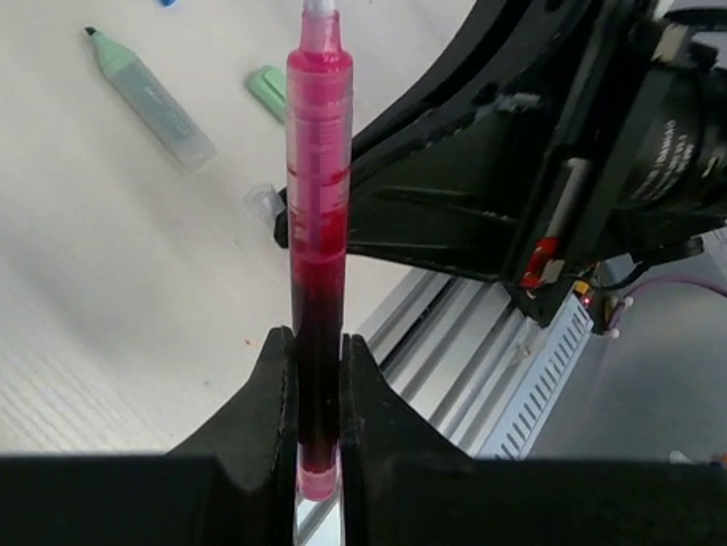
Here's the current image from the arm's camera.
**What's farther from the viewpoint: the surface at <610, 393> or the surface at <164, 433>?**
The surface at <610, 393>.

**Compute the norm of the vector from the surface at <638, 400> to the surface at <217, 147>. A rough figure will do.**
They're about 18 inches apart.

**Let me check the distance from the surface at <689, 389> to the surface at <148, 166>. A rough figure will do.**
Around 23 inches.

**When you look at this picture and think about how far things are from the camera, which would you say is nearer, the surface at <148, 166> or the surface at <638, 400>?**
The surface at <148, 166> is nearer.

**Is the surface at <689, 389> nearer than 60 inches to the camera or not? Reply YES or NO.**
YES

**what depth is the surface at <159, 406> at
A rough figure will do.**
Approximately 13 inches.

